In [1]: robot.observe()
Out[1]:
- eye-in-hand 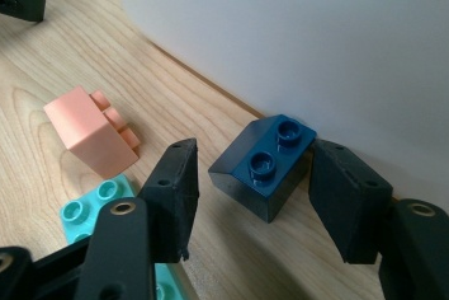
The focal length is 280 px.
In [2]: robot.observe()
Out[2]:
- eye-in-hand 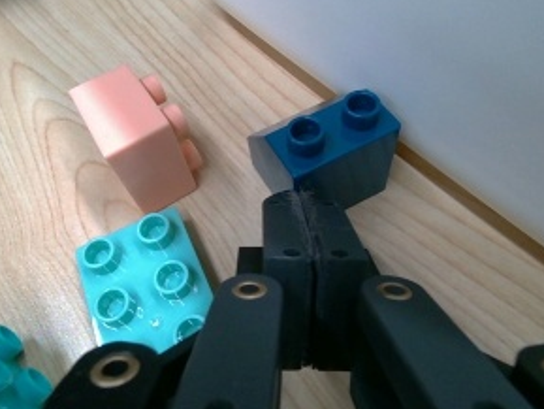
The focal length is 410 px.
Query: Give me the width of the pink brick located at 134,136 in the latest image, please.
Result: From the image, the width of the pink brick located at 134,136 in the latest image is estimated at 0.025m.
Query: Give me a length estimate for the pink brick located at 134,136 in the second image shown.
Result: The estimated length of the pink brick located at 134,136 in the second image shown is 0.043m.
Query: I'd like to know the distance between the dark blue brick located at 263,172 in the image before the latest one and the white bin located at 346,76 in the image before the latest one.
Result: Going straight from the dark blue brick located at 263,172 in the image before the latest one to the white bin located at 346,76 in the image before the latest one covers 0.039m.
